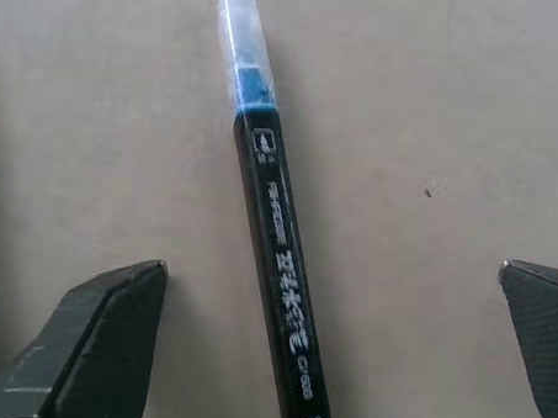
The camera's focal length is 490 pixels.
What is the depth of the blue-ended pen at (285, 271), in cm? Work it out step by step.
True size ≈ 1.0 cm
Edge pixels: (257, 276), (305, 268)
Apparent size = √((305 - 257)² + (276 - 268)²) = 49 px
Depth = focal length · true size / apparent size = 490 · 1.0 / 49 = 10.0 cm
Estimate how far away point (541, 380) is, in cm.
8.7
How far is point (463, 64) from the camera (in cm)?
14.1
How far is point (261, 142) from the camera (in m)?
0.109
